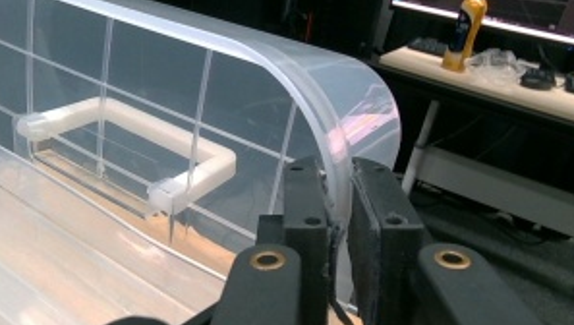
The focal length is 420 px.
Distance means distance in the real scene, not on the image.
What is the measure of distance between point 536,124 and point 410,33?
71.8 cm

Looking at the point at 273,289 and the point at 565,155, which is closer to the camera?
the point at 273,289

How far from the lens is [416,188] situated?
6.610ft

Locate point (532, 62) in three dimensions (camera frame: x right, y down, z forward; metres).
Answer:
(0.761, -0.309, 1.273)

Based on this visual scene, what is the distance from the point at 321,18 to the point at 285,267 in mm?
1922

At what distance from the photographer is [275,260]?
2.86 inches

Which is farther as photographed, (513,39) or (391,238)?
(513,39)

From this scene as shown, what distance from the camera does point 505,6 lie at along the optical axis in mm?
1283

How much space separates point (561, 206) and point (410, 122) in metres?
0.65

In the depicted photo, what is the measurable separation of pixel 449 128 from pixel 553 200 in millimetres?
474

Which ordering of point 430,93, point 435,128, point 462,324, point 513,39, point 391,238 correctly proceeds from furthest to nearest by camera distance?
point 435,128
point 513,39
point 430,93
point 391,238
point 462,324

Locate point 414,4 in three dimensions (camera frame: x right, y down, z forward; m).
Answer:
(0.435, -0.536, 1.413)

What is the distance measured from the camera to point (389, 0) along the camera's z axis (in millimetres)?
1452

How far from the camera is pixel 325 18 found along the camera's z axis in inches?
73.21

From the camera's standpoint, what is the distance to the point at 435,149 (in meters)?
1.55

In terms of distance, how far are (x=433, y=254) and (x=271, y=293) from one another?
0.097ft

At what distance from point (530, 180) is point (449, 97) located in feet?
2.39

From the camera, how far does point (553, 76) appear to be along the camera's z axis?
1.16 metres

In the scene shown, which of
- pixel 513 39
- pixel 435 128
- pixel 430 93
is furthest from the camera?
pixel 435 128

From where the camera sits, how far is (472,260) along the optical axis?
7.0 cm

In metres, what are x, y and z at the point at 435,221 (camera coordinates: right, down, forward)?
(0.645, 0.255, 1.800)

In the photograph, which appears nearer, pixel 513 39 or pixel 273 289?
pixel 273 289

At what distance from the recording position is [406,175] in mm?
1595
